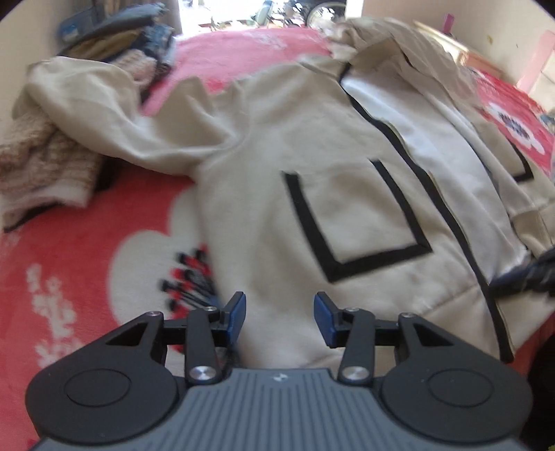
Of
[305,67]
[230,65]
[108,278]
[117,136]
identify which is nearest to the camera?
[108,278]

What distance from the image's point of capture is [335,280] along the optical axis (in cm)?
20.2

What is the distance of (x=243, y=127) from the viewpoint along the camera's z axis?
0.312m

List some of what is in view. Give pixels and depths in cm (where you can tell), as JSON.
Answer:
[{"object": "beige knitted garment", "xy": [41, 166]}, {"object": "bright doorway", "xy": [271, 10]}, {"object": "cream jacket", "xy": [312, 146], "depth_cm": 28.8}, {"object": "red floral blanket", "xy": [86, 250], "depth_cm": 20.9}]

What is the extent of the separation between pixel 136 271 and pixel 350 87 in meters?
0.439

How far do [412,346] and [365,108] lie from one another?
390 millimetres

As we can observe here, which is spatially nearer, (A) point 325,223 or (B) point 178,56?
(A) point 325,223

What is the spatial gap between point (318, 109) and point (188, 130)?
18.3cm

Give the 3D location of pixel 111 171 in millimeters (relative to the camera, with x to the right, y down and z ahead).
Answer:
(-198, -80, 253)

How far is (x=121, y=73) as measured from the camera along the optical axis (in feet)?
0.870

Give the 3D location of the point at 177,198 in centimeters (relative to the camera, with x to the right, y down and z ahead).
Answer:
(-10.2, -4.0, 24.6)

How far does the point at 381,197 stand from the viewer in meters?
0.241

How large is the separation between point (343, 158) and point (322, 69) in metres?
0.228

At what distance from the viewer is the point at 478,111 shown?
453 mm

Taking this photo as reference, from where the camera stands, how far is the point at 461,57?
0.883 meters

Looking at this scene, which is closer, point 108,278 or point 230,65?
point 108,278

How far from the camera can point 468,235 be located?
227 mm

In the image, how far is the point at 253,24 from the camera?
1775 mm
